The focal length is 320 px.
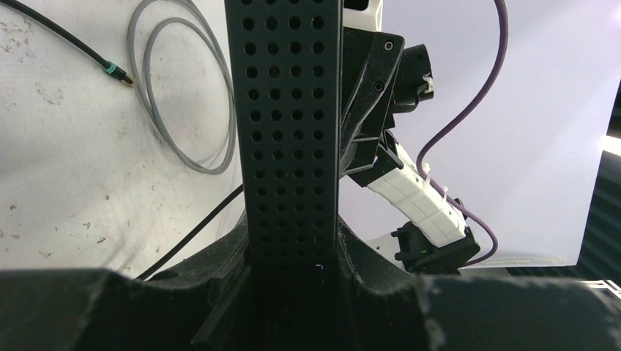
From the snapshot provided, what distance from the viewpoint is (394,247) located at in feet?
1.791

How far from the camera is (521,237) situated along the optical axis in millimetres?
943

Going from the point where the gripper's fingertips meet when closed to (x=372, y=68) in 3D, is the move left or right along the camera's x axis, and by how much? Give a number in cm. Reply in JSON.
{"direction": "right", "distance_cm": 5.1}

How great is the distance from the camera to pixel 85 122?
31.2 cm

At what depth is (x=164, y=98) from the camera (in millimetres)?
449

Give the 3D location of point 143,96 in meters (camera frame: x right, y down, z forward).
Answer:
(-0.208, -0.105, 0.396)

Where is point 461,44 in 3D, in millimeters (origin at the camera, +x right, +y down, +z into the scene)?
(365, -321, 750)

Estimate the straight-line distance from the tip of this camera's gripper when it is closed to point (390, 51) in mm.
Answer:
152

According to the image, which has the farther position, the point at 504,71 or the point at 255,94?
the point at 504,71

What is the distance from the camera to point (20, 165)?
0.817ft

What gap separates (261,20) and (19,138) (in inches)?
11.17

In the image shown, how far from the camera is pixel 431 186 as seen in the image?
464 mm

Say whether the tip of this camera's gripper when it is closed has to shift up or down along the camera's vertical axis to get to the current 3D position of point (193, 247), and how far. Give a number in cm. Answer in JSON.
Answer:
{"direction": "down", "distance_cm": 9.1}

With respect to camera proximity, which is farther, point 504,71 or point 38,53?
point 504,71

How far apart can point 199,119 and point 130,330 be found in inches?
21.93

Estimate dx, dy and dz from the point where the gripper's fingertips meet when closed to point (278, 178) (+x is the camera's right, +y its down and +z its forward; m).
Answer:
(-0.003, -0.017, -0.067)

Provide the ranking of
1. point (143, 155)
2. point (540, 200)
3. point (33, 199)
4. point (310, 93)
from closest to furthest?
1. point (310, 93)
2. point (33, 199)
3. point (143, 155)
4. point (540, 200)

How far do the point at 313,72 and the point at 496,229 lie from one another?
41.22 inches

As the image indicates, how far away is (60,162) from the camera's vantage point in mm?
282

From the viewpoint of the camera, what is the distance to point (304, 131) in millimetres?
78

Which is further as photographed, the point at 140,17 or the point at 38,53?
the point at 140,17

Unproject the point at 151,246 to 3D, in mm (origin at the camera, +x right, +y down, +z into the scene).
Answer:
(-200, 86, 400)

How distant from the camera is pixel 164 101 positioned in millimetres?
449

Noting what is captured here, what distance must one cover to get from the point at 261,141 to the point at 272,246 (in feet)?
0.113

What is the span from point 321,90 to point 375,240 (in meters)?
0.522

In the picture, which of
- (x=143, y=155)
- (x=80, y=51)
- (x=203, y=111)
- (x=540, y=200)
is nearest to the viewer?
(x=80, y=51)

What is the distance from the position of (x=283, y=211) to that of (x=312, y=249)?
1.8cm
